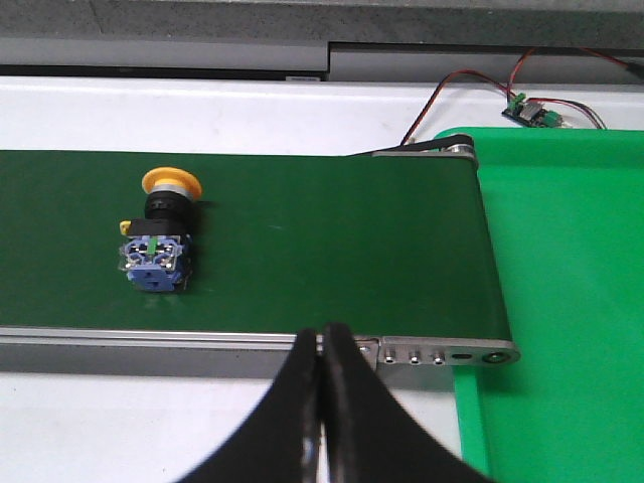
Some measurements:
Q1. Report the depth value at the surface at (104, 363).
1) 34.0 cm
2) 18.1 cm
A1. 1) 34.0 cm

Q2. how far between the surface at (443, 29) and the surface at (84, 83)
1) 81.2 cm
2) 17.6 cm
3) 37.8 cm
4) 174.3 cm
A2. 3) 37.8 cm

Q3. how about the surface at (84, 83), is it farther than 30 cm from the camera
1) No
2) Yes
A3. 2) Yes

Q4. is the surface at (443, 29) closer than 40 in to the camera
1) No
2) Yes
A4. 2) Yes

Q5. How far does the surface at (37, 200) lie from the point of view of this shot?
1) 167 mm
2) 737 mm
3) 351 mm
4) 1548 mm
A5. 3) 351 mm

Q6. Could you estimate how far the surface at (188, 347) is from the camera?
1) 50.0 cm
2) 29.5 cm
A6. 2) 29.5 cm

